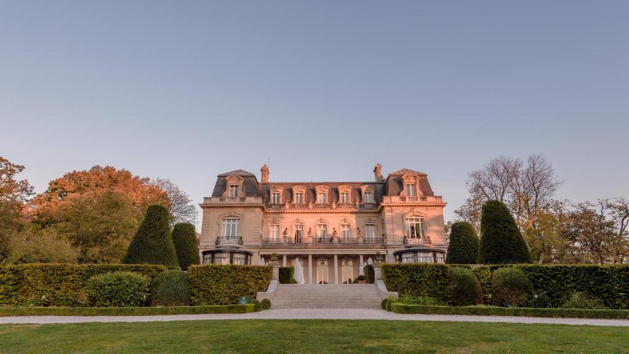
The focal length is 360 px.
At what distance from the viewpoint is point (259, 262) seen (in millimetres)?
29703

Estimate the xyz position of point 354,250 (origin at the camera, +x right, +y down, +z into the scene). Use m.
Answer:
(3.32, 6.16, 30.05)

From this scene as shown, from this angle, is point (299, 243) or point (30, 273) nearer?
point (30, 273)

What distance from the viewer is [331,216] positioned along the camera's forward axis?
3244 cm

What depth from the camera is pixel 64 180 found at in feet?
94.8

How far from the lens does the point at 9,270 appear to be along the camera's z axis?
15125 mm

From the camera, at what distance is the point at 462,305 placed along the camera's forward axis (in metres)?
14.3

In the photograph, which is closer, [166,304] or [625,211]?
[166,304]

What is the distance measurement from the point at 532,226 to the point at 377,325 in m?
24.1

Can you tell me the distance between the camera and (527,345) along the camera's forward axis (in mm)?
6484

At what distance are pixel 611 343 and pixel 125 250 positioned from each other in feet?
82.2

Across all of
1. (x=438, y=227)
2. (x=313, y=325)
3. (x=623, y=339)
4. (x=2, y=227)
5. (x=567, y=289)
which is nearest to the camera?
(x=623, y=339)

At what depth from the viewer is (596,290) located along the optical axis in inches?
543

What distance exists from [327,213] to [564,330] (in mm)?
24683

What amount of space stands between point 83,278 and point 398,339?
47.0 feet

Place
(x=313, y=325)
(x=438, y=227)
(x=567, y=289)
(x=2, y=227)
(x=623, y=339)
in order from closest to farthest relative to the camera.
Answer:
1. (x=623, y=339)
2. (x=313, y=325)
3. (x=567, y=289)
4. (x=2, y=227)
5. (x=438, y=227)

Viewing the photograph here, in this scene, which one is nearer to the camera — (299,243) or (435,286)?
(435,286)

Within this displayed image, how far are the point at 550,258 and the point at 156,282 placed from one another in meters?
24.4

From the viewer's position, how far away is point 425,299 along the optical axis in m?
15.0

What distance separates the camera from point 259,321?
10062mm

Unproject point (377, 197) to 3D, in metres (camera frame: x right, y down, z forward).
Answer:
(5.94, 1.94, 33.78)

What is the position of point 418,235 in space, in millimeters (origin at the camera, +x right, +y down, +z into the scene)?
(8700, 4902, 29938)

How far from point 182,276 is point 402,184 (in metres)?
21.6
